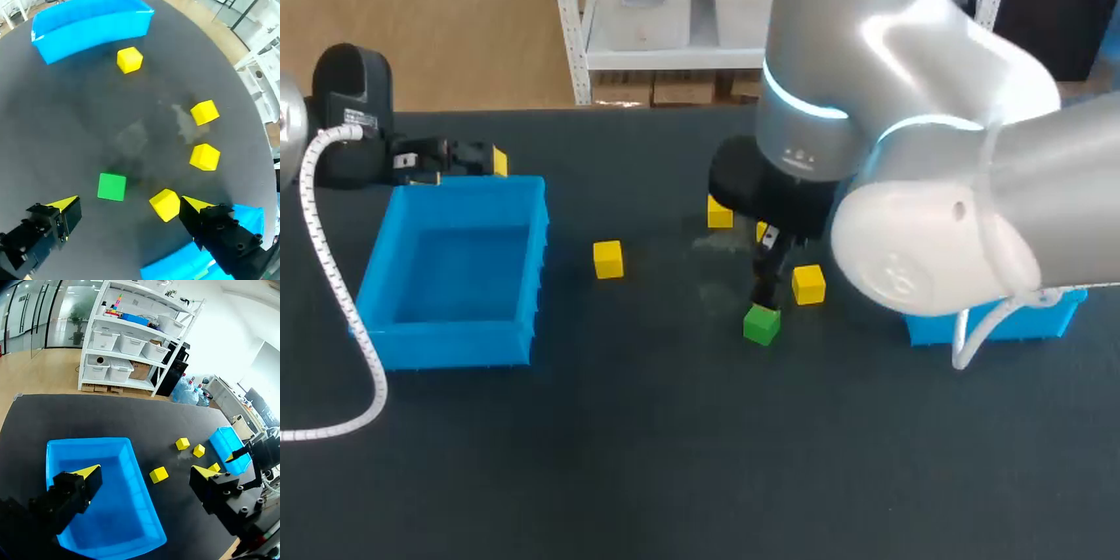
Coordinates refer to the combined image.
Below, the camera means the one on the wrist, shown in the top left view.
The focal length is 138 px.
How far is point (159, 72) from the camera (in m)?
0.21
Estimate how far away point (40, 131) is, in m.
0.18
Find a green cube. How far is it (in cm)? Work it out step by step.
Pixel: (112, 186)
Edges: (98, 185), (125, 189)
Size in the image = √((125 - 98)² + (189 - 185)²) = 27 px
Real size ≈ 3.1 cm
Depth = focal length × real size / size in the image = 138 × 3.1 / 27 = 15.8 cm
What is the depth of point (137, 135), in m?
0.19
